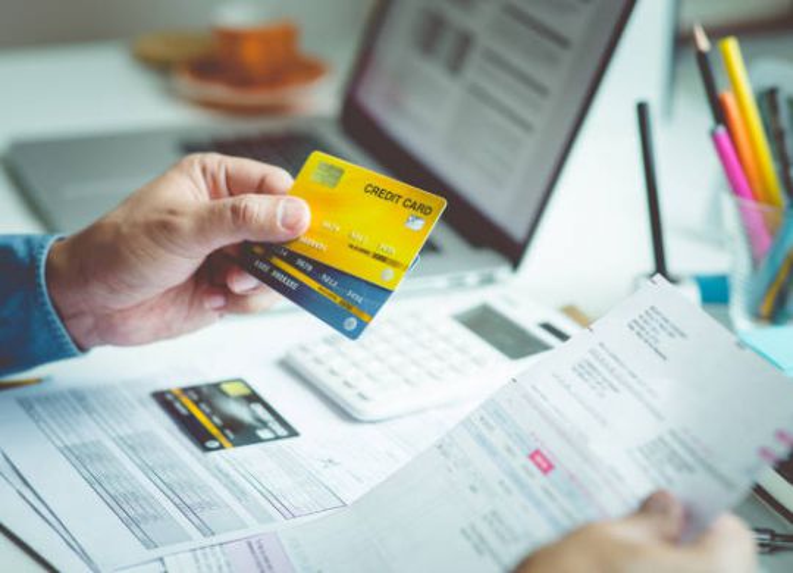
### Among the saucer near <247, 94> and the black pen near <652, 190>, which one is larger lengthwise?
The saucer.

### What depth would a depth sensor at the camera report for the saucer near <247, 94>?
Approximately 153.4 cm.

